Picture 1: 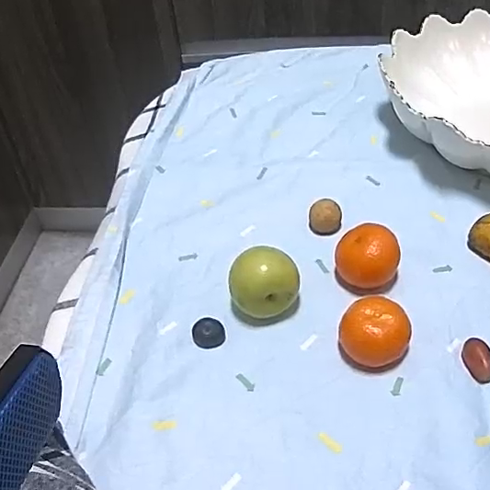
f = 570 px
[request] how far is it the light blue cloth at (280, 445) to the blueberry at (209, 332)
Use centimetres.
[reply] roughly 9.3 cm
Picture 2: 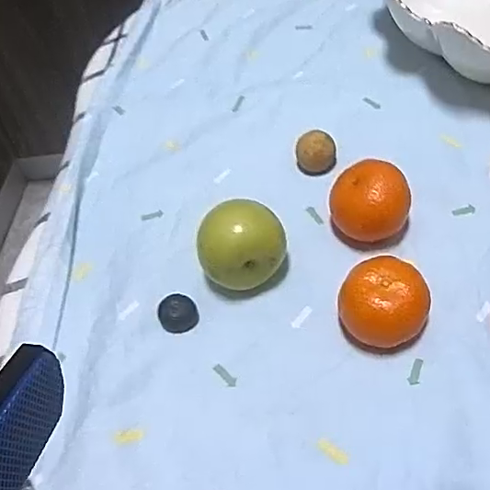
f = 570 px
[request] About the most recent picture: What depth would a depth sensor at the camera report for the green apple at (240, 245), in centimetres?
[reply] roughly 28.5 cm
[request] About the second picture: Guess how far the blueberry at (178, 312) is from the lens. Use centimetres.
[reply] roughly 29.2 cm
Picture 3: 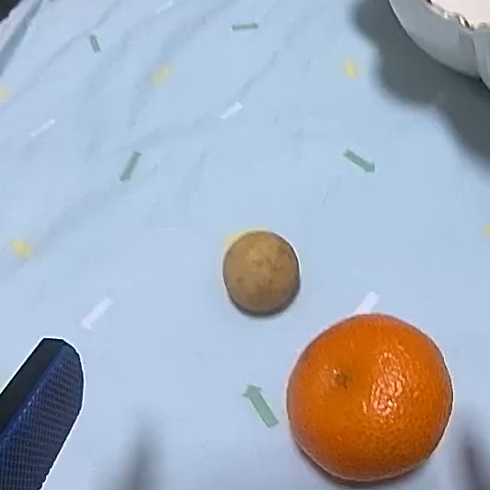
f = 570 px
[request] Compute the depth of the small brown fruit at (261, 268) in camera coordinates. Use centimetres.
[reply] roughly 18.2 cm
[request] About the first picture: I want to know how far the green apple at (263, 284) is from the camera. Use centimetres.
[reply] roughly 36.2 cm
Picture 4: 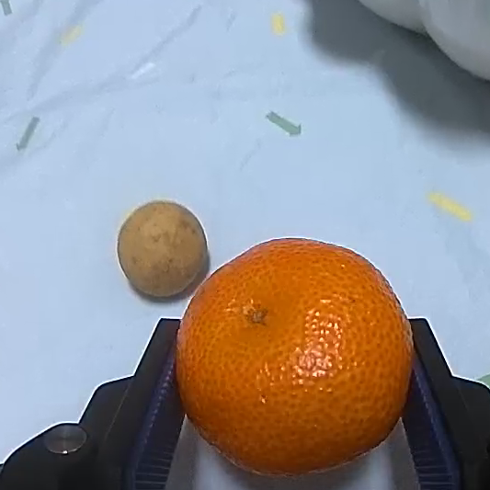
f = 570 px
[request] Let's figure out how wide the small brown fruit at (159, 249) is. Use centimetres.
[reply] roughly 2.6 cm
